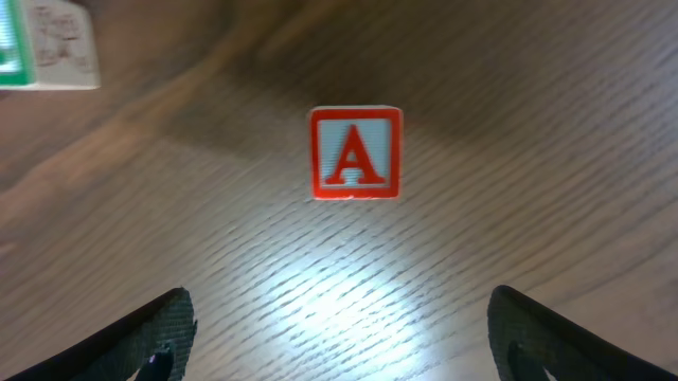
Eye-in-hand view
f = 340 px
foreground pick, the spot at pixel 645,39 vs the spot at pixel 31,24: the spot at pixel 31,24
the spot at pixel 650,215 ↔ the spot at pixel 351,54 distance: 145 mm
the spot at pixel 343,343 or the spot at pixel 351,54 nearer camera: the spot at pixel 351,54
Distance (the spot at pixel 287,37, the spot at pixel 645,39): 135 mm
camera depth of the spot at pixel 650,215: 146 mm
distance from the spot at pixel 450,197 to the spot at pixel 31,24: 158 mm
